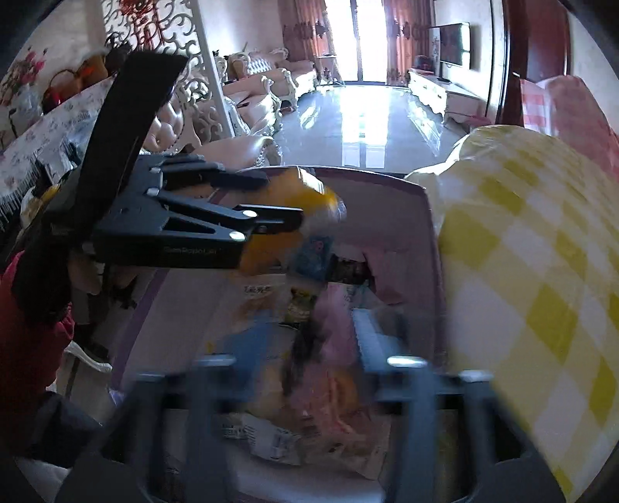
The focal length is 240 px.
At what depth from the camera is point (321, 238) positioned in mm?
327

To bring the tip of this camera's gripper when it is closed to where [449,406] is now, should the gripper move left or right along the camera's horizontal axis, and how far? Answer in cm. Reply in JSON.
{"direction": "right", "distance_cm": 4.8}

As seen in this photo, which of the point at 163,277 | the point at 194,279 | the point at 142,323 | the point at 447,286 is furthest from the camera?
the point at 194,279

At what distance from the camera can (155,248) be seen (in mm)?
95

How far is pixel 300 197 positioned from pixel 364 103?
361.2 centimetres

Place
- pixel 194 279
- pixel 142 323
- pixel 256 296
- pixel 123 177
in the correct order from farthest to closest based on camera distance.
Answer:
pixel 256 296
pixel 194 279
pixel 142 323
pixel 123 177

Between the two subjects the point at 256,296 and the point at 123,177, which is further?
the point at 256,296

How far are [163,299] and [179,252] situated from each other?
0.146 m

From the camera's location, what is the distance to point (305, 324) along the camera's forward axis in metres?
0.255

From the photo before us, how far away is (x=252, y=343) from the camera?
8.8cm

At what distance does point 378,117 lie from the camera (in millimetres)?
2491

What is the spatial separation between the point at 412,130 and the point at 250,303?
2664mm

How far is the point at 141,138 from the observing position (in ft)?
0.258

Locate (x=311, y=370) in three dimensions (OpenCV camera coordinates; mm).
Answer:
(0, 105, 203)

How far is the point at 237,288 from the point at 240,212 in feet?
0.642

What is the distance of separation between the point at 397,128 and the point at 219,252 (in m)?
2.741

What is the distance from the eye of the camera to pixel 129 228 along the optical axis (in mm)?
87

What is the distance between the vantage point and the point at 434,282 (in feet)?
0.583

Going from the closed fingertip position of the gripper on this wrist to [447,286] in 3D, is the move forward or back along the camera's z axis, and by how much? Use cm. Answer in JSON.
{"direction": "forward", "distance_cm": 2.9}

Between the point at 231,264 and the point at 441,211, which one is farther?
the point at 441,211

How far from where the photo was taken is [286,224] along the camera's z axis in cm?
16.2

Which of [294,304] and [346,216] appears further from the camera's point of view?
[346,216]

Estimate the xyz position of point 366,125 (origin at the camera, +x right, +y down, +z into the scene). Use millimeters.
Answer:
(614, -1467, 2318)

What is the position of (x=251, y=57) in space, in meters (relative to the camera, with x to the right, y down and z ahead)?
(-0.888, -2.984, 2.540)

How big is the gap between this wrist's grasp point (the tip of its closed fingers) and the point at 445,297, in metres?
0.102

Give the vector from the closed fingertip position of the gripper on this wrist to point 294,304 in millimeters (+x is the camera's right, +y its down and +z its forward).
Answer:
(-21, 21, 151)
